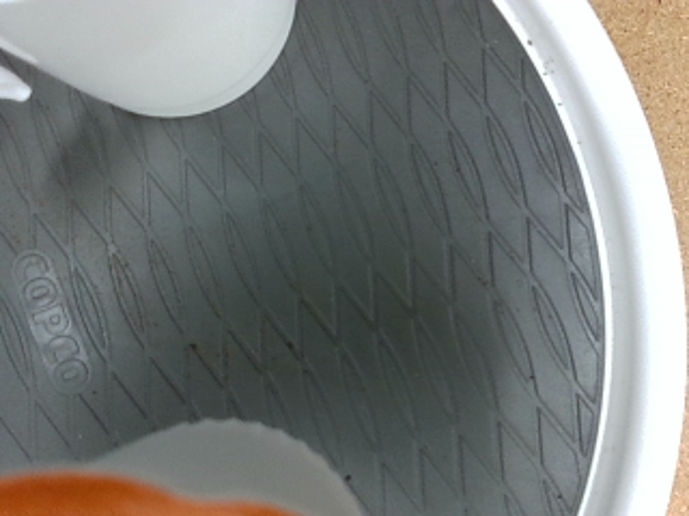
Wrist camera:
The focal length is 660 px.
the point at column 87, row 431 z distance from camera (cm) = 16
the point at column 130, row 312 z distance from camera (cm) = 16
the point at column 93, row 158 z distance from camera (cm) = 17
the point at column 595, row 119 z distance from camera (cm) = 16
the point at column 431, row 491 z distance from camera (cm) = 16
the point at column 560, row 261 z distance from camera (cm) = 16
